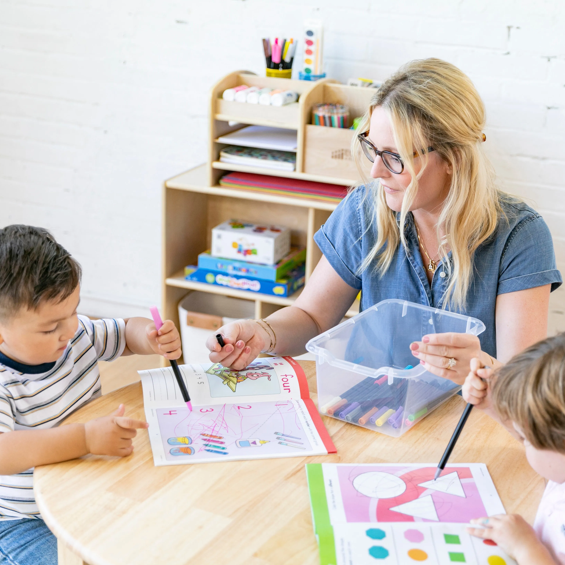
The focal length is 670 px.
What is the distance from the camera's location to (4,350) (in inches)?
42.4

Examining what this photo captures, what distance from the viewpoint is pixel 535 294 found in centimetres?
137

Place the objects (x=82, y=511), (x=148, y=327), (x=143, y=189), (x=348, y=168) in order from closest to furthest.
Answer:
(x=82, y=511) → (x=148, y=327) → (x=348, y=168) → (x=143, y=189)

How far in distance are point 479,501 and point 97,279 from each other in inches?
96.9

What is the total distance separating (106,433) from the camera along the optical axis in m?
0.99

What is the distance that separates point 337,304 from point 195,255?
1213mm

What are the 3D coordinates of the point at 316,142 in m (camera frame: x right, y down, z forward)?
(0.11, -0.45, 2.16)

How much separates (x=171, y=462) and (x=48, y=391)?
30 cm

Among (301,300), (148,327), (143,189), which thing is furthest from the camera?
(143,189)

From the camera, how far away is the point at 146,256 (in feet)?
9.69

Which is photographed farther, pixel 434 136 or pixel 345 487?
pixel 434 136

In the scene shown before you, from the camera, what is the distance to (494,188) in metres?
1.43

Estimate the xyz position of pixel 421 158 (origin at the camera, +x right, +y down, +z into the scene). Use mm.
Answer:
(278, -248, 1336)

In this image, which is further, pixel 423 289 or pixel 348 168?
pixel 348 168

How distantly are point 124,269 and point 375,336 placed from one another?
1.88 metres

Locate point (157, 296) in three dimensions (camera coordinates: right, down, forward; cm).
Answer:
(-56, 6, 298)

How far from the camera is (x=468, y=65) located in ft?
7.41

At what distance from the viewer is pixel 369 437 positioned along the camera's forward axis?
3.56ft

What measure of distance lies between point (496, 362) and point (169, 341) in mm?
581

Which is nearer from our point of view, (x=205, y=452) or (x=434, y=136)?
(x=205, y=452)

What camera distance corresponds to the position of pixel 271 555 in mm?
812

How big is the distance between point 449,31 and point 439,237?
111cm

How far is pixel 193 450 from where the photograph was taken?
40.3 inches
